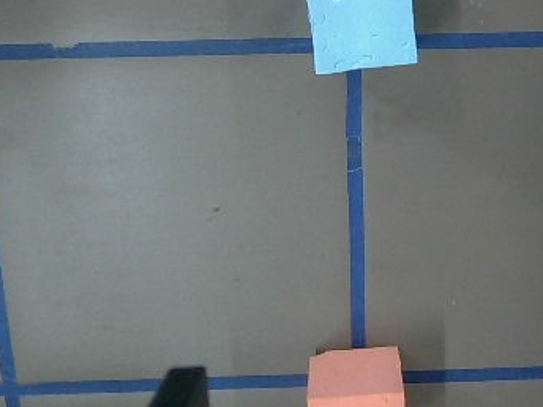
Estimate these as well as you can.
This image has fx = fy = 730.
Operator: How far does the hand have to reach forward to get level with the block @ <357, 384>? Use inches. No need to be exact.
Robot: 12in.
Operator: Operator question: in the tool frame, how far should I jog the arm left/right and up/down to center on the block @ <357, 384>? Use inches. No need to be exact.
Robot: 1in left, then 6in down.
